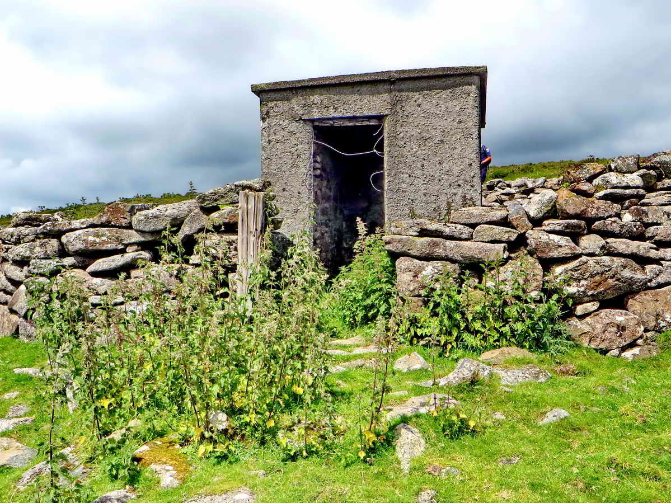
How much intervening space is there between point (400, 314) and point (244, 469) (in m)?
2.16

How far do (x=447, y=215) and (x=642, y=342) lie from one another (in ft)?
12.8

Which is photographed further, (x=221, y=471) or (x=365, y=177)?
(x=365, y=177)

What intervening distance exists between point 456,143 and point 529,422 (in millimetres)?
5799

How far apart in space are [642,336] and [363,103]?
6596 millimetres

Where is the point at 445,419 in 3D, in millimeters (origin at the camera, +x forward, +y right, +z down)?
(5101, 1114, 1704)

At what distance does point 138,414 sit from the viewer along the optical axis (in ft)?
18.5

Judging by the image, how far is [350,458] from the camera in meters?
4.68

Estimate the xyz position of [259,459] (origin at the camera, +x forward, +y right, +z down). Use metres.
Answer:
(4.86, -0.70, 1.95)

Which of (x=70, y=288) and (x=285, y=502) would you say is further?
(x=70, y=288)

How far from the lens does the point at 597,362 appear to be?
712 centimetres

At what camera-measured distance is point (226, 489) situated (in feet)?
14.3

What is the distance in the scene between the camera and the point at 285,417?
542cm

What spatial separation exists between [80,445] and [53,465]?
1.32 metres

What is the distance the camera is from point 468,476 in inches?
173

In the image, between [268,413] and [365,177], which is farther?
[365,177]

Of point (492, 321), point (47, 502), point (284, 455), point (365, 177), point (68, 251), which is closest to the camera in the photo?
point (47, 502)

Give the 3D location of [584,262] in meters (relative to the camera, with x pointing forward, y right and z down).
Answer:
(7.69, 3.88, 0.16)

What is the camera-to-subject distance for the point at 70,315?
544cm

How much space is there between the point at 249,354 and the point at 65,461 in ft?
6.19

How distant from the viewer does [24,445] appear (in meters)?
5.98

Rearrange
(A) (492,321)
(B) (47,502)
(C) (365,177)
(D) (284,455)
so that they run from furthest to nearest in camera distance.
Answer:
(C) (365,177), (A) (492,321), (D) (284,455), (B) (47,502)

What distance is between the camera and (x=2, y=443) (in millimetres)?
6030
